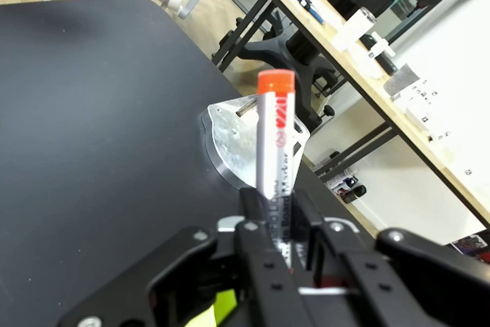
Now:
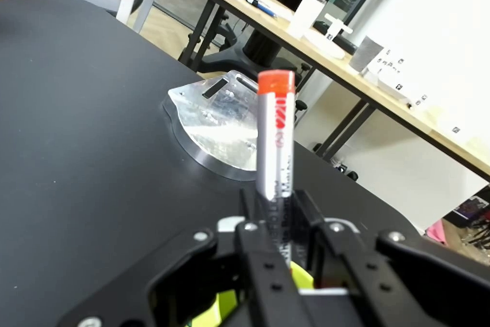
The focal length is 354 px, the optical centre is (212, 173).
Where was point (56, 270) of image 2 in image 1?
[105, 243]
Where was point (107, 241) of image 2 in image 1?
[142, 228]
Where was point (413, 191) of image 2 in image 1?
[415, 218]
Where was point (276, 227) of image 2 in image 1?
moved
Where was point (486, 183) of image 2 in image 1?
[484, 227]
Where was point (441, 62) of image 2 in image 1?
[476, 101]
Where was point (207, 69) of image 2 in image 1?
[247, 56]
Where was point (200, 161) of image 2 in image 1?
[221, 172]
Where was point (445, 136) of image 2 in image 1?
[455, 176]
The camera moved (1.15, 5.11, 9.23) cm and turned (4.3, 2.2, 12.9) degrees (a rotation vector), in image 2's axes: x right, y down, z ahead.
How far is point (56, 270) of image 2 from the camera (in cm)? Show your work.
Match in image 1: (105, 243)
Lens distortion: small
Corrected for the turn = (105, 243) rotated by (-4.3, -2.2, -12.9) degrees = (110, 296)
Disparity in x = 110 − 56 = 54 px
Pixels from centre = 110 − 212 = -102 px
Depth = (focal length × move right − pixels from centre × move ahead) ÷ disparity = (354 × 1.15 − (-102) × 9.23) ÷ 54 = (407.1 − (-941.46)) ÷ 54 = 1348.56 ÷ 54 = 25.0 cm
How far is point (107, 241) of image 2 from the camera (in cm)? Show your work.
Match in image 1: (142, 228)
Lens distortion: small
Corrected for the turn = (142, 228) rotated by (-4.3, -2.2, -12.9) degrees = (144, 272)
Disparity in x = 144 − 107 = 37 px
Pixels from centre = 144 − 212 = -68 px
Depth = (focal length × move right − pixels from centre × move ahead) ÷ disparity = (354 × 1.15 − (-68) × 9.23) ÷ 37 = (407.1 − (-627.64)) ÷ 37 = 1034.74 ÷ 37 = 28.0 cm
